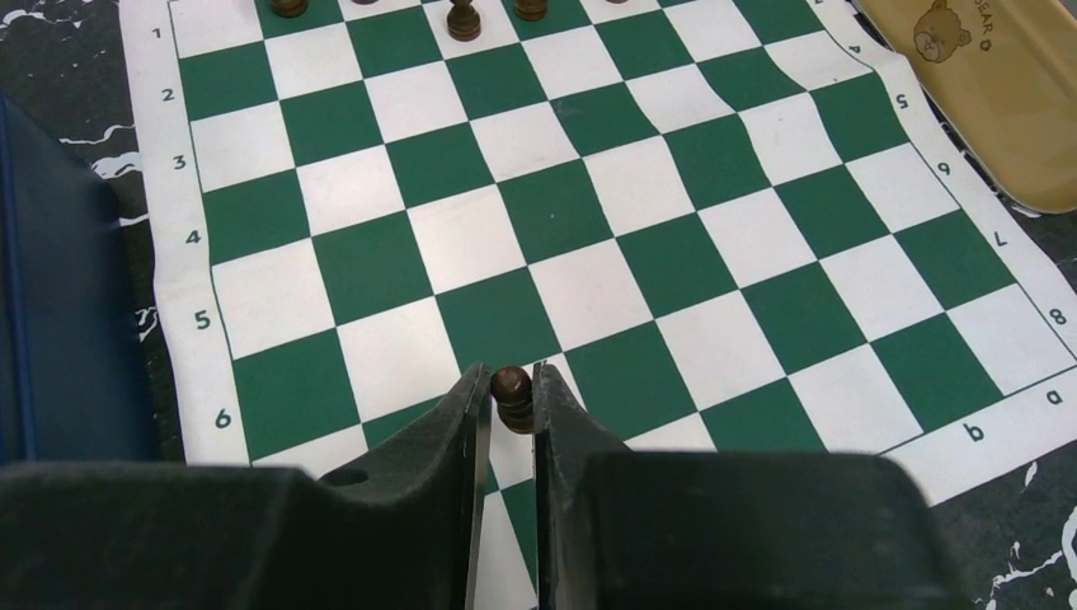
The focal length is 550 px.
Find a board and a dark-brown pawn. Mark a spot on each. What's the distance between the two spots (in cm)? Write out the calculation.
Board: at (648, 193), depth ≈ 22.7 cm
Dark-brown pawn: at (509, 384), depth ≈ 13.7 cm
Difference across the image ≈ 8.4 cm
Depth difference = 22.7 − 13.7 = 9.0 cm
Straight-line distance = √(difference across the image² + depth difference²) = √(8.4² + 9.0²) = 12.3 cm
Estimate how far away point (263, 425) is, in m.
0.18
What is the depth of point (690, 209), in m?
0.23
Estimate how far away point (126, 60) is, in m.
0.24
